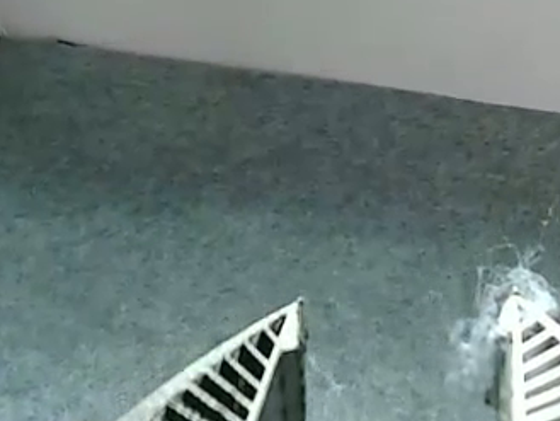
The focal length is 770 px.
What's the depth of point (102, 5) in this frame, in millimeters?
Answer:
561 mm
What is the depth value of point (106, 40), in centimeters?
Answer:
59.2 cm
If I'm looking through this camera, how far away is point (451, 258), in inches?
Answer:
17.2 in
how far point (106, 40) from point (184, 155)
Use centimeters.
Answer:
13.5 cm
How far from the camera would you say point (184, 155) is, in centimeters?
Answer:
51.9 cm
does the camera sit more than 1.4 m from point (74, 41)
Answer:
no
